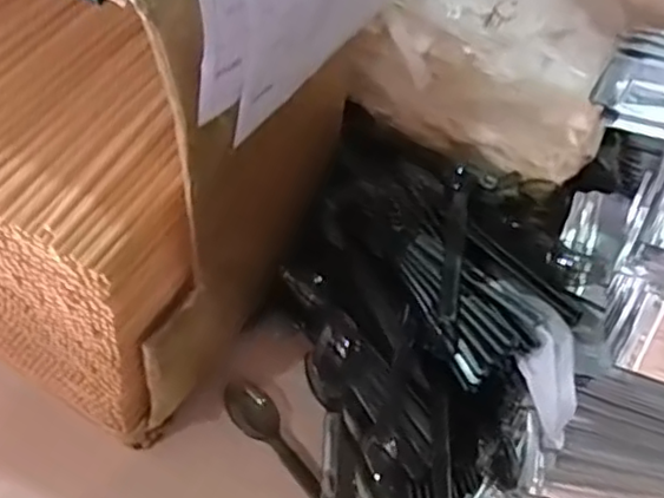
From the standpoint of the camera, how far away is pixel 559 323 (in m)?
0.469

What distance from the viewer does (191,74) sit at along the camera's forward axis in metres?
0.339

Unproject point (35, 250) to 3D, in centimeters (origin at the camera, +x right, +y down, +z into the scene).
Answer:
(-15.4, 0.1, 37.4)

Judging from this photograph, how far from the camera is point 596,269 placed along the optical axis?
51.5cm

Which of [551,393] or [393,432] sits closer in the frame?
[551,393]

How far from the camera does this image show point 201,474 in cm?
50.9

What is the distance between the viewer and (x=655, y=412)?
45.2cm

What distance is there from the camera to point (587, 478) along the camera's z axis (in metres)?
0.436

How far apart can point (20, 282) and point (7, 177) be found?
0.066 m

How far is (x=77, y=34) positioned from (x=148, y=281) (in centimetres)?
15.3

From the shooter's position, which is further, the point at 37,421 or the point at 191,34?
the point at 37,421

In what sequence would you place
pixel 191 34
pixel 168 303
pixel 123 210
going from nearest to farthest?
pixel 191 34 → pixel 123 210 → pixel 168 303

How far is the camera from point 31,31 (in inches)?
16.76

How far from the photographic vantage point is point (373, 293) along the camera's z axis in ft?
1.706

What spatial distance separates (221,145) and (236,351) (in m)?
0.206

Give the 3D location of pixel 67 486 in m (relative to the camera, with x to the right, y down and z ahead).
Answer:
(-0.188, 0.168, 0.492)

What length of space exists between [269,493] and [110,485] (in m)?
0.115

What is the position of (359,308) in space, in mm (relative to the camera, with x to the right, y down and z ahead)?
(18, 44, 523)

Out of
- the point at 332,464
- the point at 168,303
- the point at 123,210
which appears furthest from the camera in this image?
the point at 332,464

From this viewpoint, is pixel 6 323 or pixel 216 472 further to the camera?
pixel 216 472

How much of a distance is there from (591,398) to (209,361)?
252 millimetres

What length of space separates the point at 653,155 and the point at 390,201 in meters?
0.174

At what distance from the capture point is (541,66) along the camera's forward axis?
20.74 inches
